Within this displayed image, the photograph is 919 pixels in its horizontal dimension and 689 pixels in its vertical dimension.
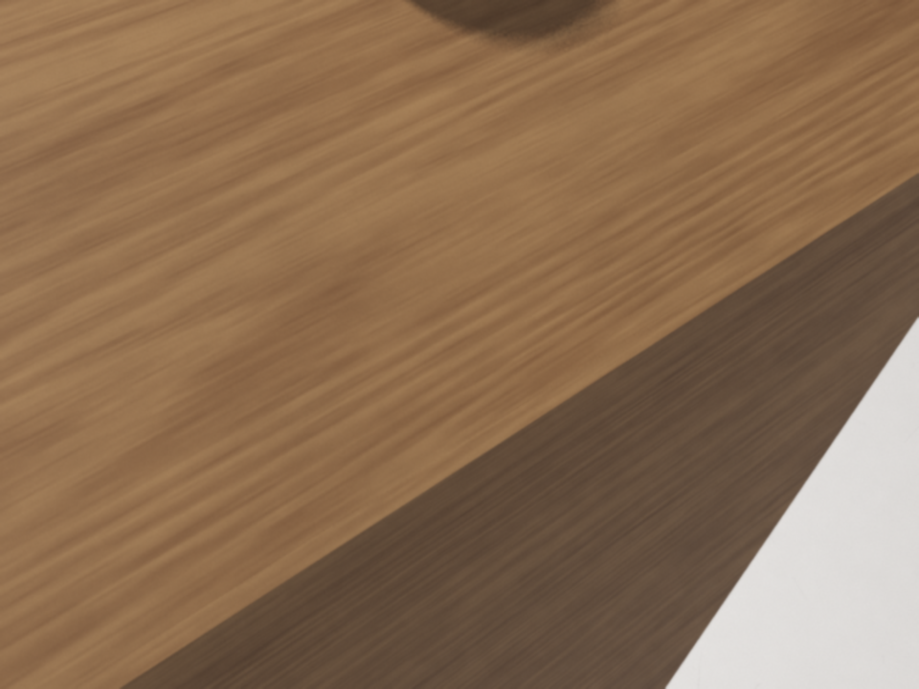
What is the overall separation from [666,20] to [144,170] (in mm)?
146

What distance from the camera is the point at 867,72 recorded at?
0.431m

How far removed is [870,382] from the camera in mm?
559

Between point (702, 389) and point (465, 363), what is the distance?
0.301 ft

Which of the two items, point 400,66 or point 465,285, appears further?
point 400,66

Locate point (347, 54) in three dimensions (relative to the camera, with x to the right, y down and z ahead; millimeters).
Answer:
(-25, -66, 385)

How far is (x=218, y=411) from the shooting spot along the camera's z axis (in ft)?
1.023

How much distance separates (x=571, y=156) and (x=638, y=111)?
26 mm

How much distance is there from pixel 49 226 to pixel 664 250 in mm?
130

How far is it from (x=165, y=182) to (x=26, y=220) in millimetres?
30

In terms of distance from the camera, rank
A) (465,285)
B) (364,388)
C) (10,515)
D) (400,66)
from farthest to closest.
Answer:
(400,66) > (465,285) > (364,388) > (10,515)

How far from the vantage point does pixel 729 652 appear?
212.8 centimetres

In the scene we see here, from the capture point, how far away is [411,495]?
1.018ft

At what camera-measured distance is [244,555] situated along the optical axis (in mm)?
293

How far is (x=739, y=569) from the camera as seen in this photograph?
63.5cm

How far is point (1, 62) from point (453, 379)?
4.63 inches

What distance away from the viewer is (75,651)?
0.274 metres

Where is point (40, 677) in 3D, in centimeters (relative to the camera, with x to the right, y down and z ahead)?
(-6.6, 5.3, 26.9)

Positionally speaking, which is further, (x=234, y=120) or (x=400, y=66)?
(x=400, y=66)

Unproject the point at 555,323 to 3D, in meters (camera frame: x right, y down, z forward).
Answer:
(0.020, -0.004, 0.347)

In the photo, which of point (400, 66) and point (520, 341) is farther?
point (400, 66)

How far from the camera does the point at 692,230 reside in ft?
1.233

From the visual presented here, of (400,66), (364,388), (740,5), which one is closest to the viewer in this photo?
(364,388)
